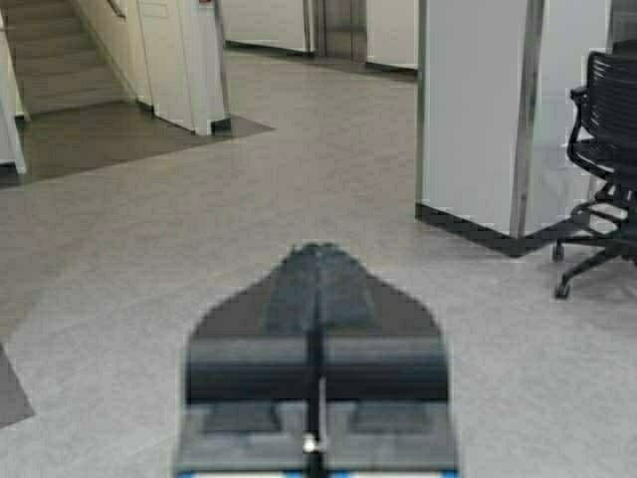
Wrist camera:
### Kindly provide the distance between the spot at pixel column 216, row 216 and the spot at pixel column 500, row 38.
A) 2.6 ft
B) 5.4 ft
B

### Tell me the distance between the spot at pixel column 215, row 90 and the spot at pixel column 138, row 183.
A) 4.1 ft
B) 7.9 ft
A

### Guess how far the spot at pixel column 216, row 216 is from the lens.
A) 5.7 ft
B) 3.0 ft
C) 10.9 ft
C

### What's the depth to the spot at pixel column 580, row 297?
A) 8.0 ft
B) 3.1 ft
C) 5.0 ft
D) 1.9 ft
A

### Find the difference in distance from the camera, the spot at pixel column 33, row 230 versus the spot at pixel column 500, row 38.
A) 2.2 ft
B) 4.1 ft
A

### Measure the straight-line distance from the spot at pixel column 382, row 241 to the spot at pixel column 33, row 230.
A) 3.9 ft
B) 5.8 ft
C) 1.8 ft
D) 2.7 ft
B

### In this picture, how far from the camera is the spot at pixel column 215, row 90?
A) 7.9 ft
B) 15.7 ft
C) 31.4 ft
B

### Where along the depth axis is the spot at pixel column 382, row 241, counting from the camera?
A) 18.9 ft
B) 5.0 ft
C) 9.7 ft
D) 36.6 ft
C

